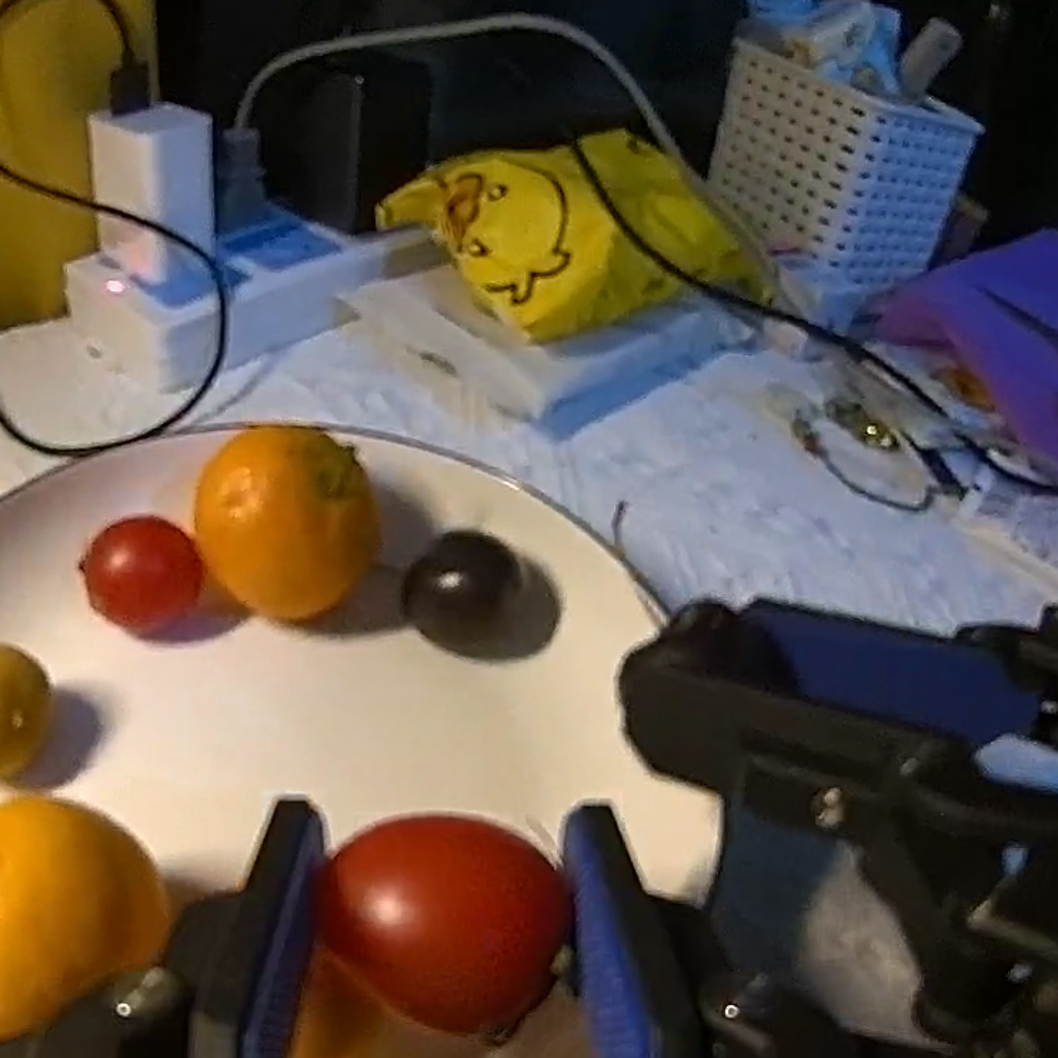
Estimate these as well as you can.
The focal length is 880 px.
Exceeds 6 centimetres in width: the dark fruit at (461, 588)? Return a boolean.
false
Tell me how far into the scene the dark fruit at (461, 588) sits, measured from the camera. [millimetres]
about 193 millimetres
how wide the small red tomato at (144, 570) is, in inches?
about 1 inch
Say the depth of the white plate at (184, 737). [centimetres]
about 18 centimetres
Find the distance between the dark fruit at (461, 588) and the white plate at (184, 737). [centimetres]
about 7 centimetres
